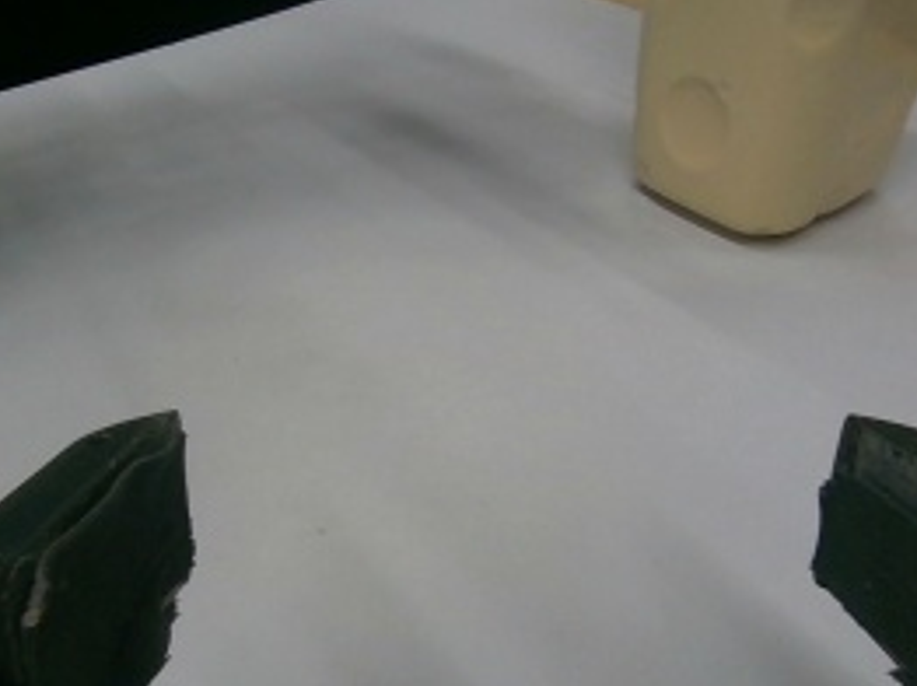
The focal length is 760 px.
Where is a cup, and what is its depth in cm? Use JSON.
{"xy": [782, 103], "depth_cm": 24.8}
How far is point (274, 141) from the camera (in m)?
0.401
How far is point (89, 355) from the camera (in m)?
0.283
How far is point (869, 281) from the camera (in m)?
0.269
